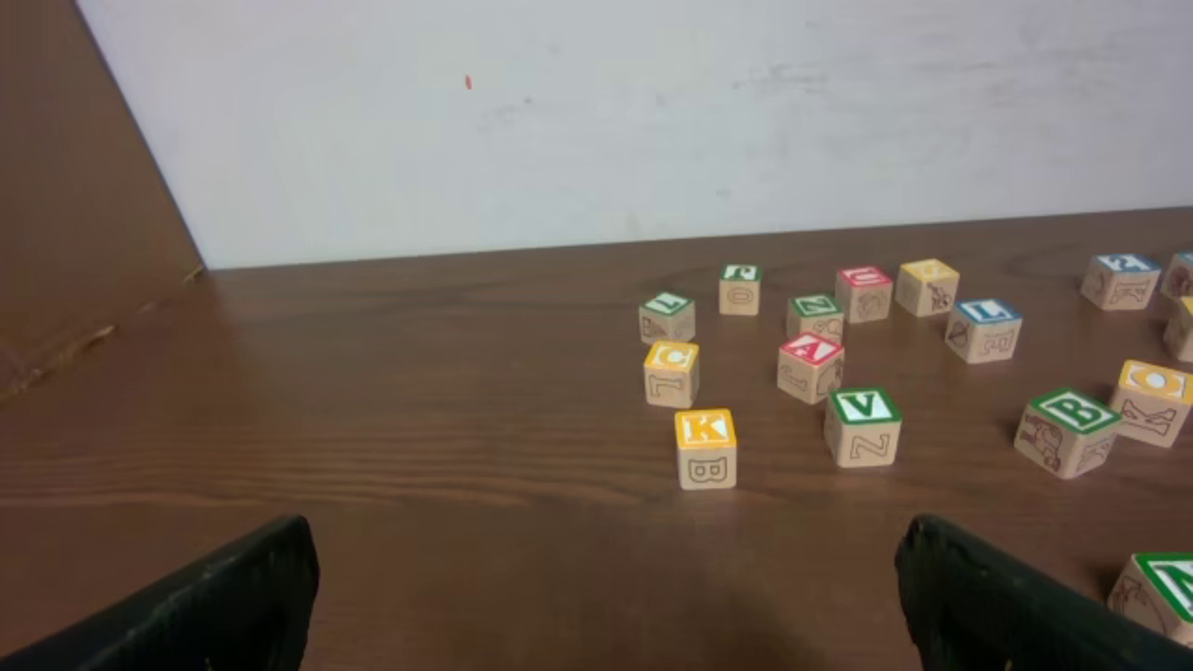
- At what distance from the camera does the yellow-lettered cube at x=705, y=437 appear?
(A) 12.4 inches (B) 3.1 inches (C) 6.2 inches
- (A) 12.4 inches
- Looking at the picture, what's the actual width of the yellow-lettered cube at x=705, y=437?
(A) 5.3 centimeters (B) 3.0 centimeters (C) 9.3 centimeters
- (B) 3.0 centimeters
